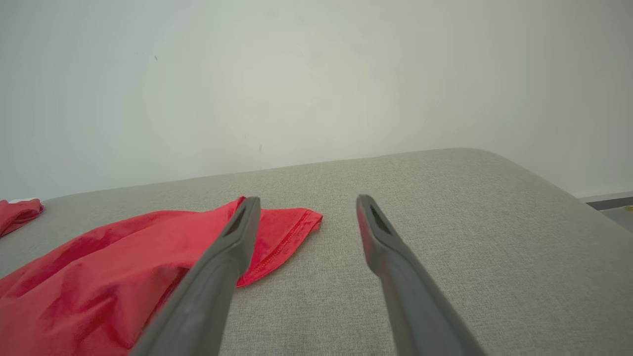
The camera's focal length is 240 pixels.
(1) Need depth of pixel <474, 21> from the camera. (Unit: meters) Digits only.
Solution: 0.49
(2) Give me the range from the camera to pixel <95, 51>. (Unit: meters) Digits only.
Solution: 0.53
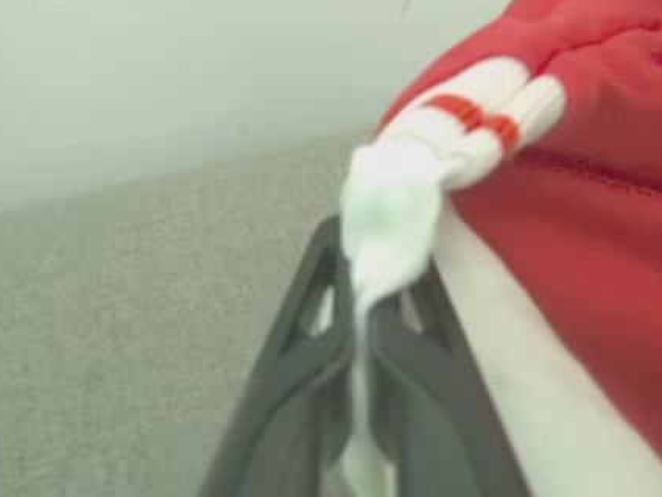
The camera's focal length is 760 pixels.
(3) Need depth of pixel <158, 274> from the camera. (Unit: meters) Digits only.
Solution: 0.28
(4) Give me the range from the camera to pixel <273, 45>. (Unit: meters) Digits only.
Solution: 0.47
